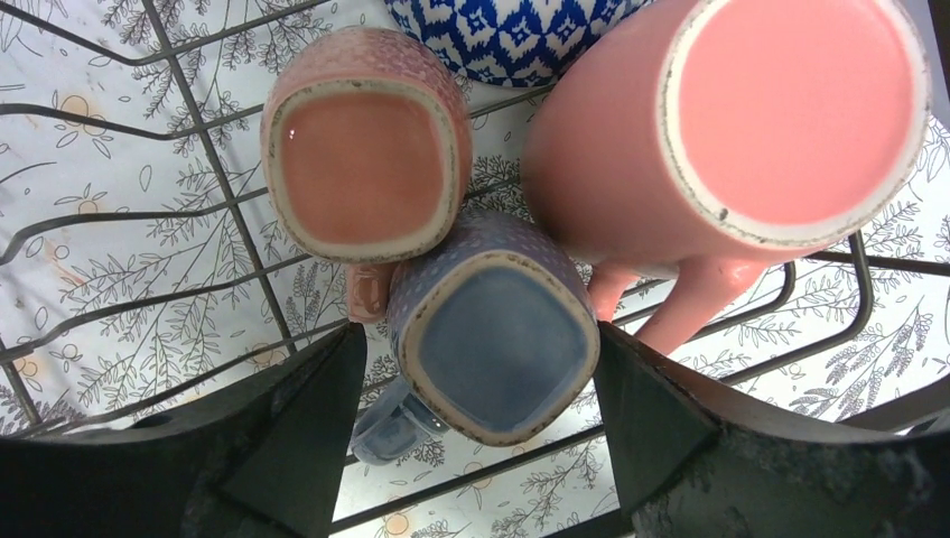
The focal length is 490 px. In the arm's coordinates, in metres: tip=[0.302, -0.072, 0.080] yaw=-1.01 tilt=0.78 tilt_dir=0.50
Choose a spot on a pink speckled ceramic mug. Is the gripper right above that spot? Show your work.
Pink speckled ceramic mug: at (369, 157)
Going straight down, the gripper lands at: (477, 333)
Gap right in the image ~ -0.025 m
Gap up in the image ~ 0.049 m
Image right, in the arm's axes = (cos(yaw), sin(yaw)) = (cos(-1.01), sin(-1.01)) = (0.532, -0.847)
Image up, in the arm's axes = (-sin(yaw), cos(yaw)) = (0.847, 0.532)
Move = gap right * image right + gap up * image up = -0.025 * (0.532, -0.847) + 0.049 * (0.847, 0.532) = (0.028, 0.047) m
New position = tip + move = (0.302, -0.072) + (0.028, 0.047) = (0.330, -0.025) m
Distance to move = sqrt(0.028**2 + 0.047**2) = 0.055 m
Lined up (within 0.02 m)? 0.055 >= 0.02, so no
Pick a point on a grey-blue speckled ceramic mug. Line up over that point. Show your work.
Grey-blue speckled ceramic mug: at (494, 337)
Going straight down, the gripper lands at: (477, 333)
Gap right in the image ~ 0.002 m
Gap up in the image ~ 0.007 m
Image right, in the arm's axes = (cos(yaw), sin(yaw)) = (cos(-1.01), sin(-1.01)) = (0.532, -0.847)
Image up, in the arm's axes = (-sin(yaw), cos(yaw)) = (0.847, 0.532)
Move = gap right * image right + gap up * image up = 0.002 * (0.532, -0.847) + 0.007 * (0.847, 0.532) = (0.007, 0.002) m
New position = tip + move = (0.302, -0.072) + (0.007, 0.002) = (0.309, -0.070) m
Distance to move = sqrt(0.007**2 + 0.002**2) = 0.007 m
Already lined up (within 0.02 m)? 0.007 < 0.02, so yes
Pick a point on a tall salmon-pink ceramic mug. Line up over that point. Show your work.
Tall salmon-pink ceramic mug: at (762, 124)
Going straight down, the gripper lands at: (477, 333)
Gap right in the image ~ 0.055 m
Gap up in the image ~ 0.053 m
Image right, in the arm's axes = (cos(yaw), sin(yaw)) = (cos(-1.01), sin(-1.01)) = (0.532, -0.847)
Image up, in the arm's axes = (-sin(yaw), cos(yaw)) = (0.847, 0.532)
Move = gap right * image right + gap up * image up = 0.055 * (0.532, -0.847) + 0.053 * (0.847, 0.532) = (0.074, -0.018) m
New position = tip + move = (0.302, -0.072) + (0.074, -0.018) = (0.376, -0.090) m
Distance to move = sqrt(0.074**2 + (-0.018)**2) = 0.076 m
Already lined up (within 0.02 m)? 0.076 >= 0.02, so no
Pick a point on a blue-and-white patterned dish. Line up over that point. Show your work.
Blue-and-white patterned dish: at (517, 34)
Going straight down, the gripper lands at: (477, 333)
Gap right in the image ~ 0.015 m
Gap up in the image ~ 0.097 m
Image right, in the arm's axes = (cos(yaw), sin(yaw)) = (cos(-1.01), sin(-1.01)) = (0.532, -0.847)
Image up, in the arm's axes = (-sin(yaw), cos(yaw)) = (0.847, 0.532)
Move = gap right * image right + gap up * image up = 0.015 * (0.532, -0.847) + 0.097 * (0.847, 0.532) = (0.090, 0.039) m
New position = tip + move = (0.302, -0.072) + (0.090, 0.039) = (0.392, -0.033) m
Distance to move = sqrt(0.090**2 + 0.039**2) = 0.098 m
Already lined up (within 0.02 m)? 0.098 >= 0.02, so no
